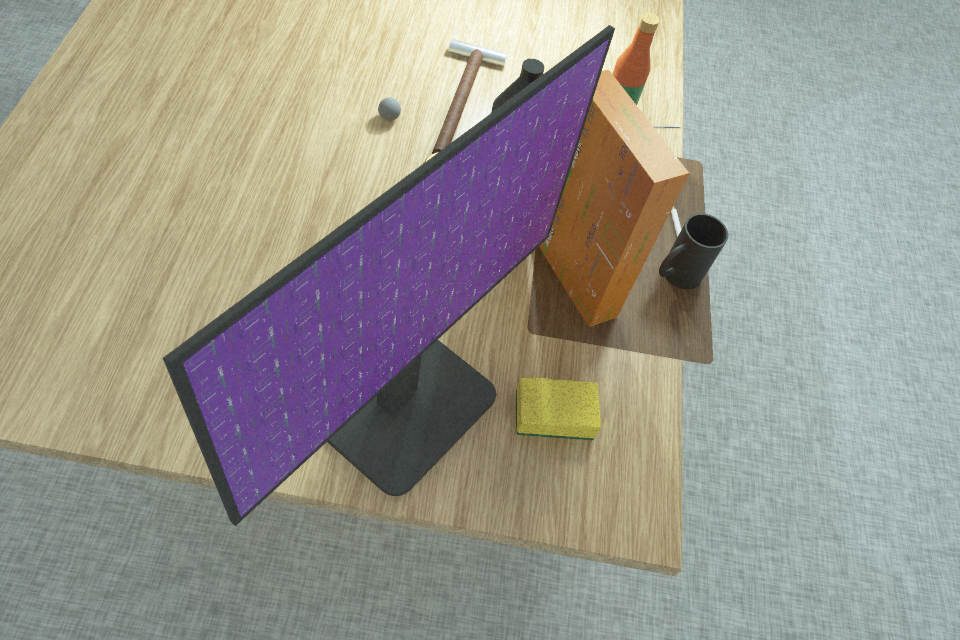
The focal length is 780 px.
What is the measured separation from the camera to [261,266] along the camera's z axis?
46.48 inches

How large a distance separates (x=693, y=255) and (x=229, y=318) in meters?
0.81

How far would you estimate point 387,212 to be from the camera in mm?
663

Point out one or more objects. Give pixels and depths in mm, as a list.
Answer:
- box [611,204]: 1031 mm
- sponge [557,408]: 1068 mm

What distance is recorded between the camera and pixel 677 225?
1324mm

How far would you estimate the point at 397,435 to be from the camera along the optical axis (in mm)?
1048

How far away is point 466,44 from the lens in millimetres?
1485

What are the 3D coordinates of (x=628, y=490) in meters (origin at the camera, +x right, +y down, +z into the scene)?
(0.201, 0.231, 1.059)

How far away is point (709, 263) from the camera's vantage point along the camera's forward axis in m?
1.21

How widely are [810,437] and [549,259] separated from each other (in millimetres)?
968

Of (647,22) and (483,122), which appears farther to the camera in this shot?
(647,22)

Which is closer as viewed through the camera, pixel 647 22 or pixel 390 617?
pixel 647 22

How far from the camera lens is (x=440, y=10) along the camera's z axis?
1.57 meters

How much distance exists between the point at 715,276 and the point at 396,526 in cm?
107.2

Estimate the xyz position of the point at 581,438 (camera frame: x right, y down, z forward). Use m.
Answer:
(0.141, 0.165, 1.087)

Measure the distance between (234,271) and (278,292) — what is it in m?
0.61

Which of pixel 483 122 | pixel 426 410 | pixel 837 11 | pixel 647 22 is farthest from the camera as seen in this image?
pixel 837 11

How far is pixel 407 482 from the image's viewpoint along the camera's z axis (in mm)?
1014
